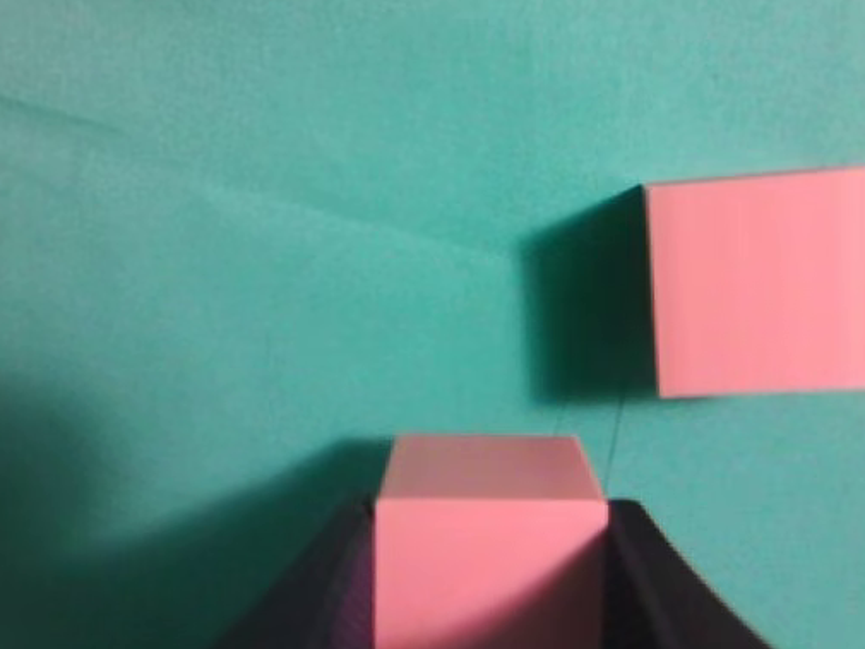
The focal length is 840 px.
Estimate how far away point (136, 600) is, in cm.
17.7
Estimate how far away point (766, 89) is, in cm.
14.2
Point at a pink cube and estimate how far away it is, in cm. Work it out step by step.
Pixel: (490, 519)
Opposite edges: (377, 574), (600, 574)
Size in pixels = 600 - 377 = 223 px
Physical size ~ 2.7 cm
Distance = focal length * physical size / size in pixels = 840 * 2.7 / 223 = 10.2 cm
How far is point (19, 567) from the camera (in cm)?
18.0
